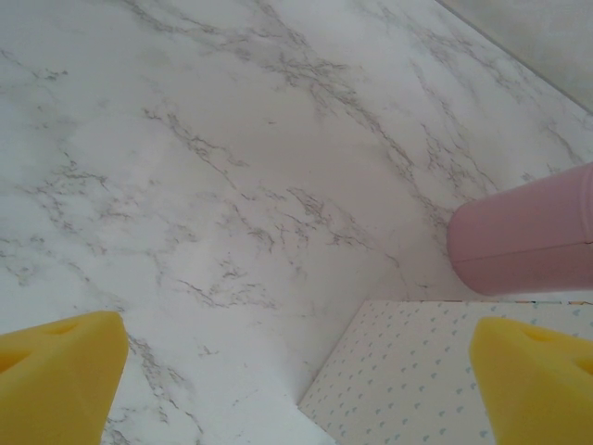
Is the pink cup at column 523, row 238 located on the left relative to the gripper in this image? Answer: no
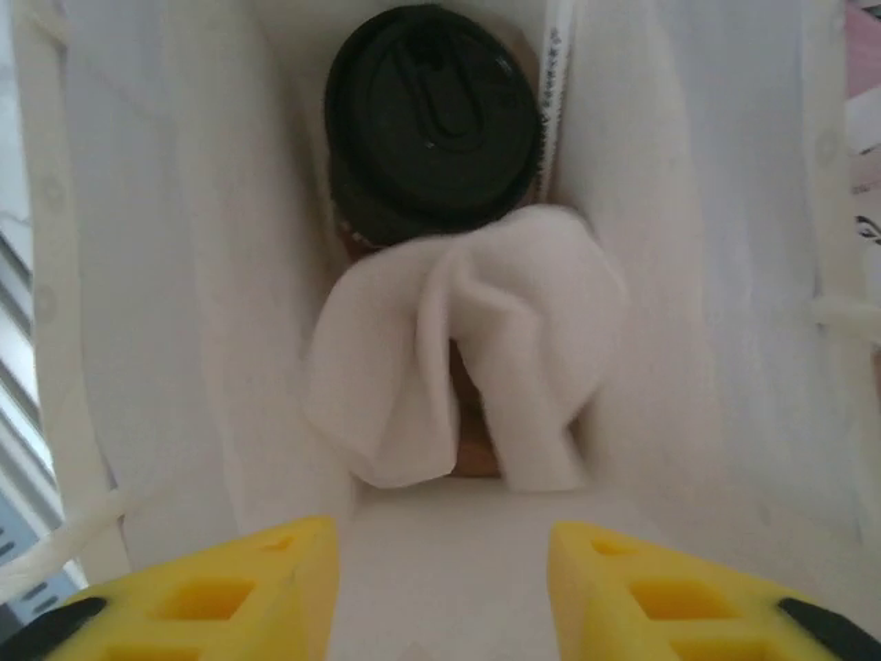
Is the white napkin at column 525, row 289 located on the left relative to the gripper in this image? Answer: no
